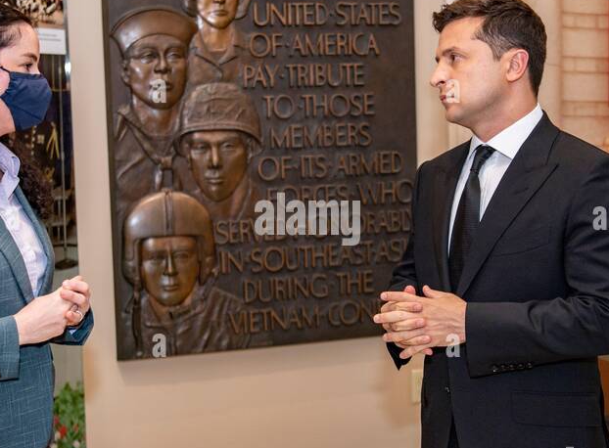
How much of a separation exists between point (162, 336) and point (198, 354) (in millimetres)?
211

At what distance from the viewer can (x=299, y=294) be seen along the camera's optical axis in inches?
190

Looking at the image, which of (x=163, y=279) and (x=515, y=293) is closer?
(x=515, y=293)

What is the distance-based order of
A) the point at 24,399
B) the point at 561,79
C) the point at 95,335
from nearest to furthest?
the point at 24,399 < the point at 95,335 < the point at 561,79

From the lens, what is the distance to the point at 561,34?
5.41m

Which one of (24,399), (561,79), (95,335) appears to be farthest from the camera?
(561,79)

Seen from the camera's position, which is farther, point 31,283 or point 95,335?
point 95,335

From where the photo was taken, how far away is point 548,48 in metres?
5.40

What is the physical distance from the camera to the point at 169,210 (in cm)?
459

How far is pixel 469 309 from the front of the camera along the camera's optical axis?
242 cm

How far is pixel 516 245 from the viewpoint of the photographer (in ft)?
8.12

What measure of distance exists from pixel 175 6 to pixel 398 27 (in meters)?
1.06

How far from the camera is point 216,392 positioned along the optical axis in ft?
15.7

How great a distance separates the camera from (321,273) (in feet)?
16.0

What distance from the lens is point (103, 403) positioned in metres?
4.61

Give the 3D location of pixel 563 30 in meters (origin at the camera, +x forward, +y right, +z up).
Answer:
(5.41, 1.34, 1.00)

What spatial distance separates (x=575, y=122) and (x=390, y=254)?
1334 millimetres

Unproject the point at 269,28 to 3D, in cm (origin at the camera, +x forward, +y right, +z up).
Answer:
(473, -16, 88)

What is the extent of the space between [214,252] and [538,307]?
2.49 meters

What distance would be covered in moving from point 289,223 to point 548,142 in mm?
2376

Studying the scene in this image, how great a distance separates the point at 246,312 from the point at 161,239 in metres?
0.52

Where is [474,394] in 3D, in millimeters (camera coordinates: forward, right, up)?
(2477, 409, -412)

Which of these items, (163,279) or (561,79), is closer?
(163,279)
